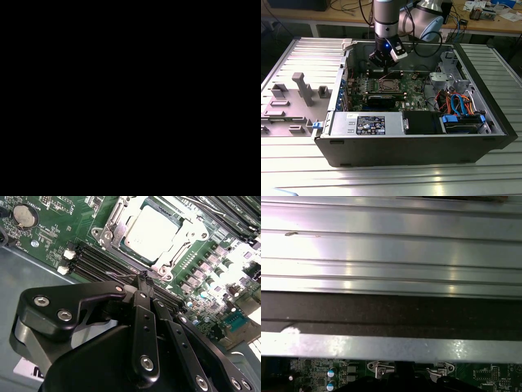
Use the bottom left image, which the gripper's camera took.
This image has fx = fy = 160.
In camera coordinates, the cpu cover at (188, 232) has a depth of 15.6 cm.
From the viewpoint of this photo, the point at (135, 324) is 8.3 cm away.
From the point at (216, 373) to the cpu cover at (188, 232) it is 12.5 cm.
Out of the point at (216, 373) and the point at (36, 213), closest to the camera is the point at (216, 373).
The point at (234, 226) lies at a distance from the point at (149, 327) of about 13.8 cm.
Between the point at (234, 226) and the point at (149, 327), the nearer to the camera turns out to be the point at (149, 327).
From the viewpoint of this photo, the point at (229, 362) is 8.9 cm away.
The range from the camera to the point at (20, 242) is 17.5 cm.
